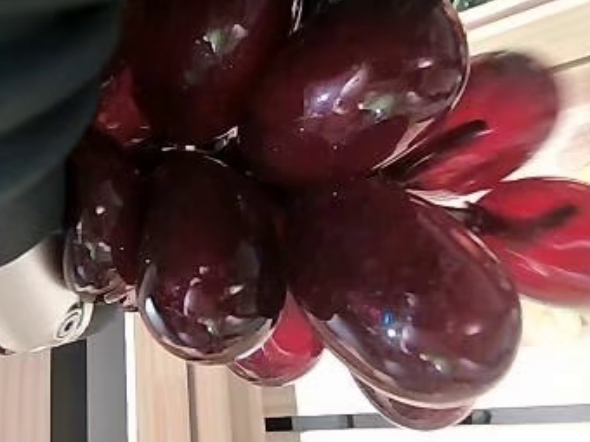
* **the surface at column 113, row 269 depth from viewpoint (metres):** 0.073
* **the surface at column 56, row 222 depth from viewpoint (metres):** 0.070
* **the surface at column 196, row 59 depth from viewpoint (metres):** 0.073
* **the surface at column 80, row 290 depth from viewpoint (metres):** 0.074
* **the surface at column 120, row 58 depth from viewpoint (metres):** 0.077
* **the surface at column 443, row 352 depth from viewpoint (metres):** 0.070
